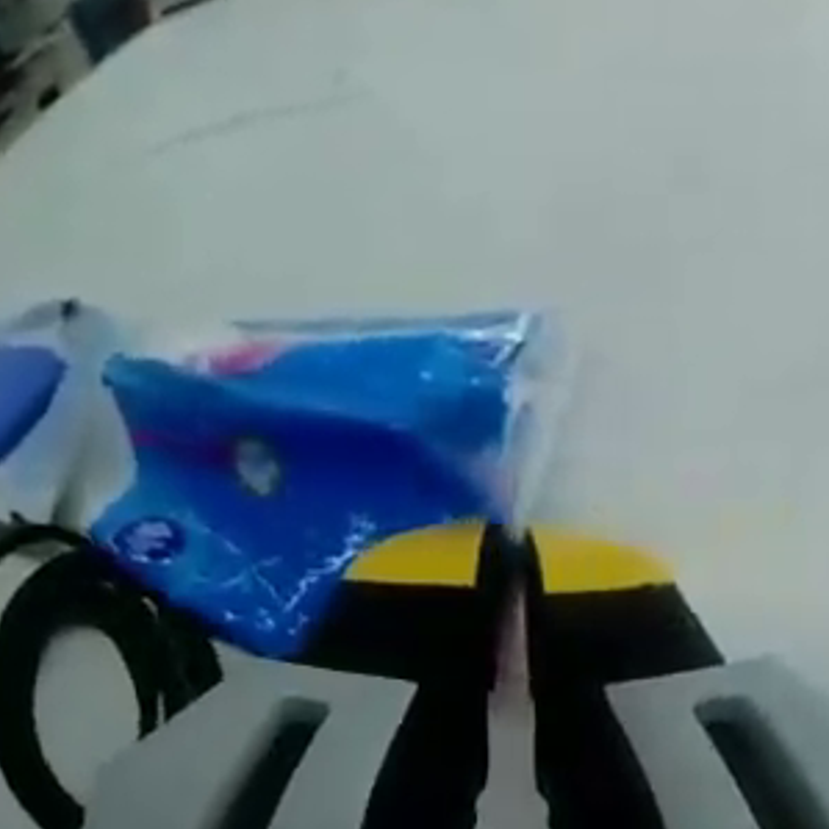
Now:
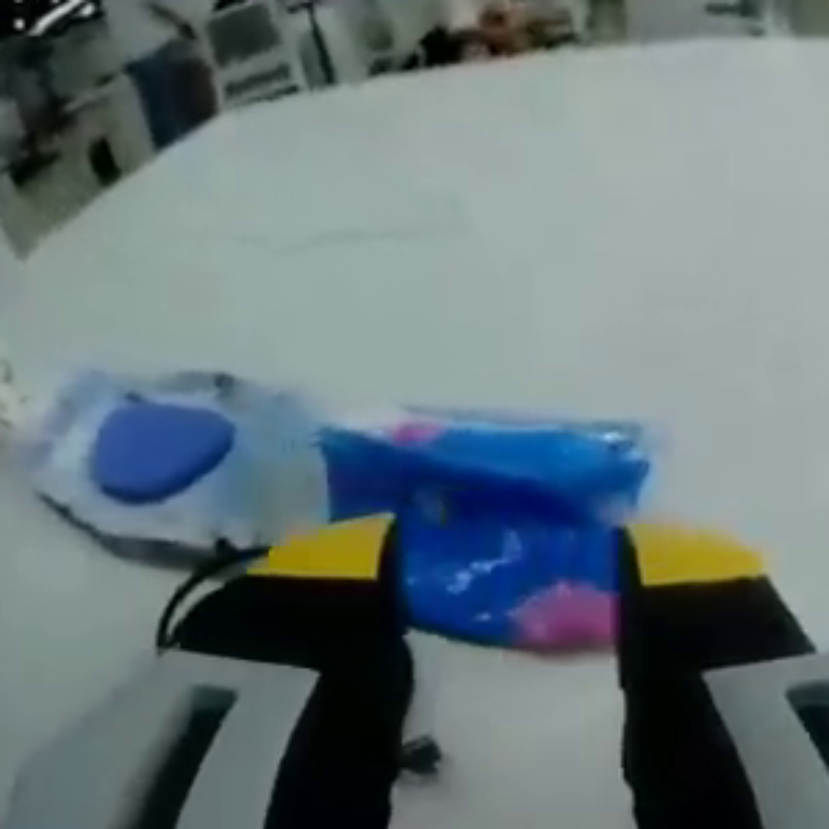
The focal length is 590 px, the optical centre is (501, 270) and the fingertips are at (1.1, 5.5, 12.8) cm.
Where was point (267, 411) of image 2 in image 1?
[92, 344]
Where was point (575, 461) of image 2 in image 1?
[430, 389]
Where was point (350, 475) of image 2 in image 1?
[161, 424]
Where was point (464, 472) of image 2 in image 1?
[289, 414]
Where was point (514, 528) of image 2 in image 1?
[359, 489]
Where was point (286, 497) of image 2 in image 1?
[98, 454]
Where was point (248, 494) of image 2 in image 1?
[66, 452]
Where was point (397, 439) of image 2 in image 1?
[219, 369]
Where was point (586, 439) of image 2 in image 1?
[448, 352]
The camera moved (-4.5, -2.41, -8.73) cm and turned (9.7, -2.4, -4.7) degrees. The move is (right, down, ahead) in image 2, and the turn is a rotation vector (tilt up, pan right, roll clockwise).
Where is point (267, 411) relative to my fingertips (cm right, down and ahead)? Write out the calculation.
Same point in image 1: (92, 344)
Lens distortion: too large to triangulate
Depth by eye ~ 30.2 cm
Right of the camera ~ -12.9 cm
Down from the camera ~ 7.9 cm
From the fingertips = (right, down, depth) - fingertips = (-12.9, 7.9, 30.2) - (1.1, 5.5, 12.8) = (-14.0, 2.4, 17.4) cm
Would the fingertips close on that exact spot? no
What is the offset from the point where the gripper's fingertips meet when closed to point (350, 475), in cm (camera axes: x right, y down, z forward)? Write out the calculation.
Same point in image 1: (161, 424)
Lens distortion: too large to triangulate
Depth by eye ~ 22.1 cm
Right of the camera ~ -6.0 cm
Down from the camera ~ 8.2 cm
From the fingertips = (right, down, depth) - fingertips = (-6.0, 8.2, 22.1) - (1.1, 5.5, 12.8) = (-7.1, 2.7, 9.3) cm
Would the fingertips close on that exact spot? no
